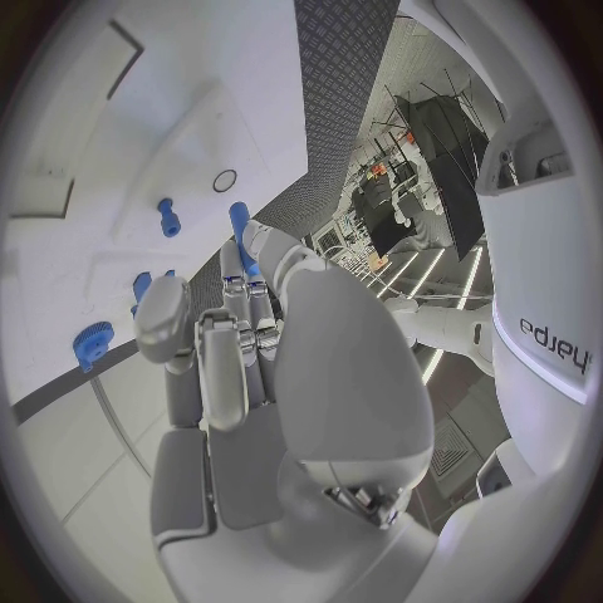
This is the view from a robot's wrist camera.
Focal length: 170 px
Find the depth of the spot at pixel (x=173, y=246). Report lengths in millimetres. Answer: 144 mm
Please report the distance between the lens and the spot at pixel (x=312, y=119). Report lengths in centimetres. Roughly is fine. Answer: 12 cm
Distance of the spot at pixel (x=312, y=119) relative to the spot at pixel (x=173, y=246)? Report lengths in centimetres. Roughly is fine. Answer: 17 cm
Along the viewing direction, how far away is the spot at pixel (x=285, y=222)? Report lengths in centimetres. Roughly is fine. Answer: 34 cm
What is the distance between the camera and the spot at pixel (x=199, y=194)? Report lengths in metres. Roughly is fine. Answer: 0.11 m
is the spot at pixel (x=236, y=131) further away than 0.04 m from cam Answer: yes
